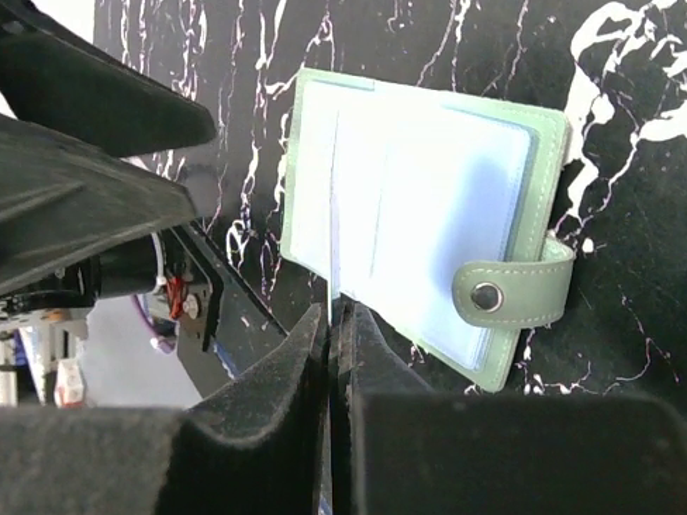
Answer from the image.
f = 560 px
- So how far away from us is point (321, 3) in this picture? Roughly is fine.
- 277 mm.
- How far back from the lens is point (638, 24)? Roughly is fine.
- It's about 157 mm away.
- Give me the direct distance from point (218, 165) to point (445, 265). Roughly is fine.
- About 222 mm.
